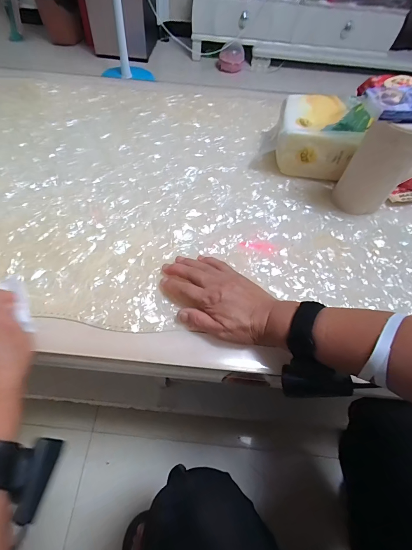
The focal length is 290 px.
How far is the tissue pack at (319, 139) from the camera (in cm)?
53.6
